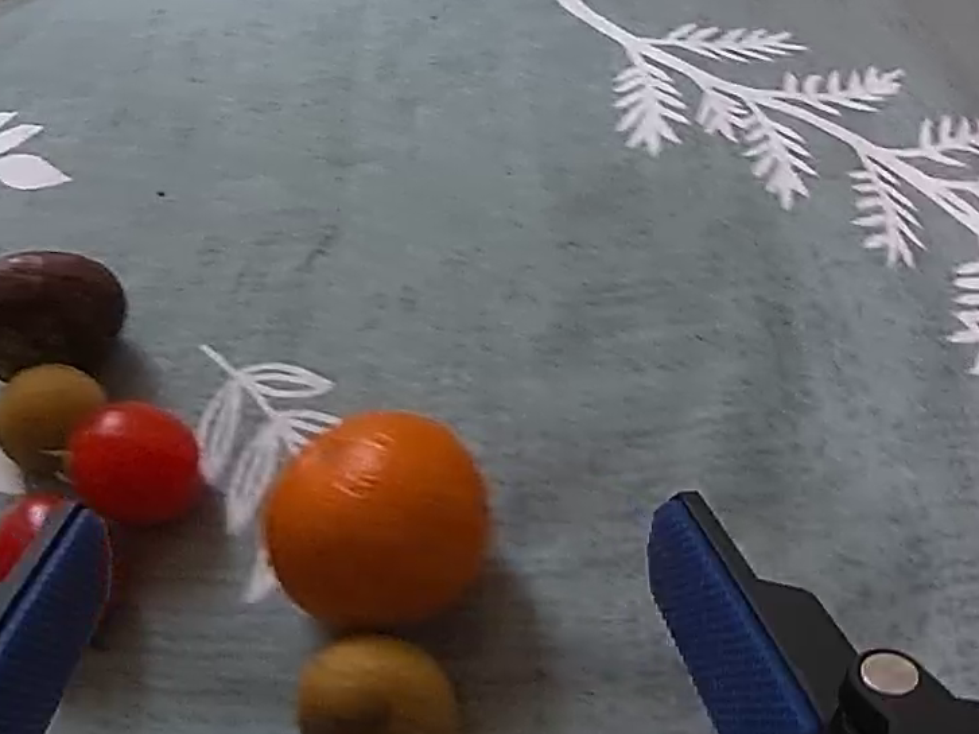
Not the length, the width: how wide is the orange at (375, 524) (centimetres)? Close to 4 cm.
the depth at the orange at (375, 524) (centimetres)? Depth: 13 cm.
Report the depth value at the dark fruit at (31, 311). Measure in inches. I'd estimate 7 in.
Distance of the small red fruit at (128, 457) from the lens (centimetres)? 16 cm from the camera.
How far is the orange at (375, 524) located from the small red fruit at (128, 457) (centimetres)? They're about 6 cm apart.
